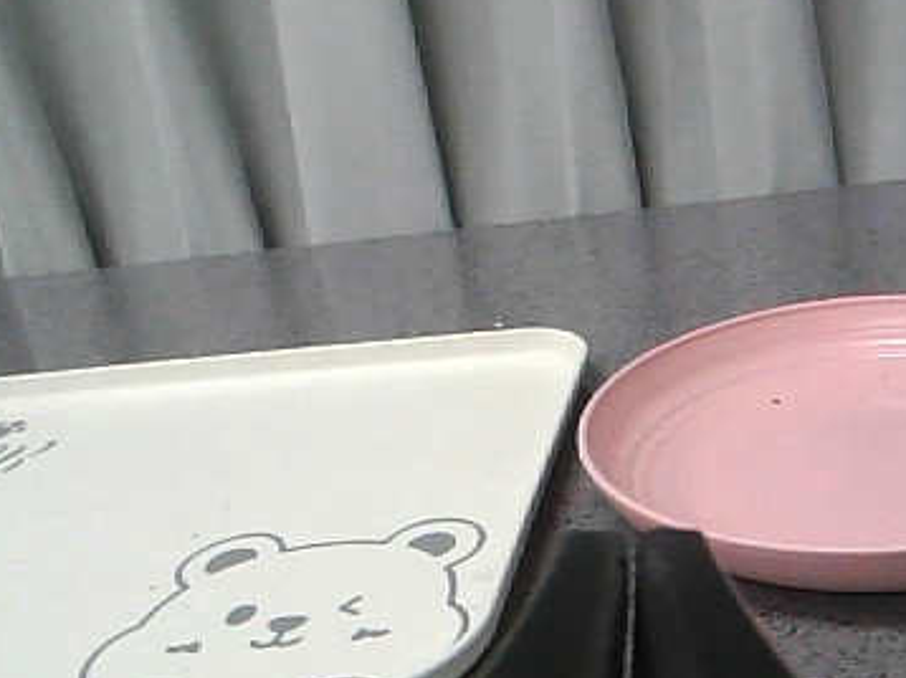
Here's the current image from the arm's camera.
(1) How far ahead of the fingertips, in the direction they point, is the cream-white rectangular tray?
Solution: 28.0 cm in the pointing direction.
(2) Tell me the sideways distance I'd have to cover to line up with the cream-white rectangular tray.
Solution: 13.4 cm to the left or so.
